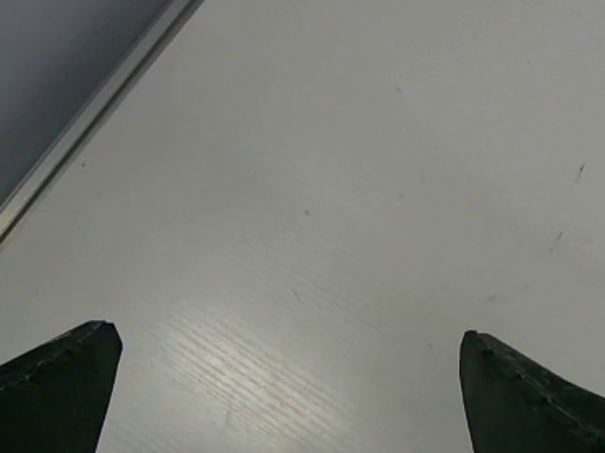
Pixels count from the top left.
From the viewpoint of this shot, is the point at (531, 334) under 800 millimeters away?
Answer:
yes
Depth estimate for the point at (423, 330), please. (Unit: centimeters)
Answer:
40.0 centimeters
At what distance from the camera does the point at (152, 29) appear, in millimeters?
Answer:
472 millimeters
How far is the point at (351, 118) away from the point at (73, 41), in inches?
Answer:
7.6 inches
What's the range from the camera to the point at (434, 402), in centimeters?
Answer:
38.5 centimeters
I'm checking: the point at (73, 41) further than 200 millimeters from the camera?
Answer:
yes
